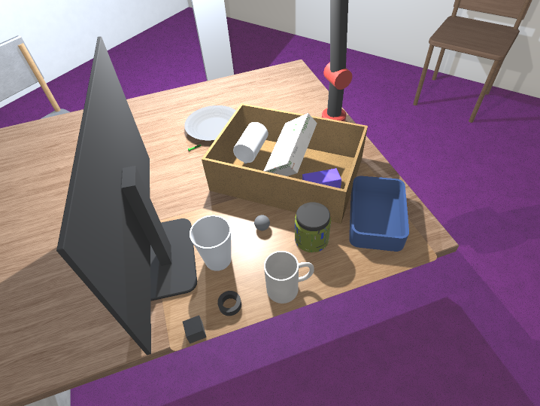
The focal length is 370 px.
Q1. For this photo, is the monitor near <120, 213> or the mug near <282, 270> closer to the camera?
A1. The monitor

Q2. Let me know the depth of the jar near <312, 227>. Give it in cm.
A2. 82.7 cm

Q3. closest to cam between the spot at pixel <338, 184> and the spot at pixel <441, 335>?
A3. The spot at pixel <338, 184>

